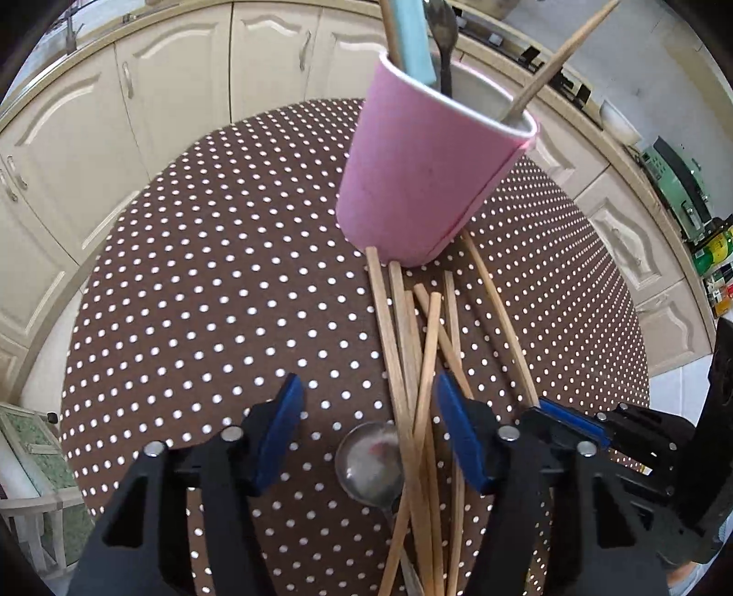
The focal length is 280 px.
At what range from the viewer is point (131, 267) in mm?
127

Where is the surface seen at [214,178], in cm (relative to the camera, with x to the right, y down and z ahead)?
(-11.1, -9.3, 16.5)

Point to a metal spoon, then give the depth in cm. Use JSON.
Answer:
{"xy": [369, 462], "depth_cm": 12.4}

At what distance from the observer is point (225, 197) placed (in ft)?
0.532

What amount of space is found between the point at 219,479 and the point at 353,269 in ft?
0.433

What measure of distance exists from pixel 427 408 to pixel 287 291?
3.81 inches

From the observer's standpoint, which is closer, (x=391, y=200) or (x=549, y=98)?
(x=391, y=200)

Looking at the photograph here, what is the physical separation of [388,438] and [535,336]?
13.3cm

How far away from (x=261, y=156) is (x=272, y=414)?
0.612ft

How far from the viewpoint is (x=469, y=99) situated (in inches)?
4.67

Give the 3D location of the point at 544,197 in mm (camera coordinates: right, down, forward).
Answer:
(207, -130, 269)

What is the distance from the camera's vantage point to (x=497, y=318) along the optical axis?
0.588 ft

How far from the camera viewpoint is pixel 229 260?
0.488 feet

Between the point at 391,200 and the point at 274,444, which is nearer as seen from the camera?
the point at 274,444

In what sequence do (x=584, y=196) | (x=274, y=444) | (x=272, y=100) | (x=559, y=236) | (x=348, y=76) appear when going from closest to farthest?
(x=274, y=444)
(x=559, y=236)
(x=584, y=196)
(x=348, y=76)
(x=272, y=100)

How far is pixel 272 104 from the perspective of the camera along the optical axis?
76.0 cm

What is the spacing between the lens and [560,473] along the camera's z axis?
58 mm

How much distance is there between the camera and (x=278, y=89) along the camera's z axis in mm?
698
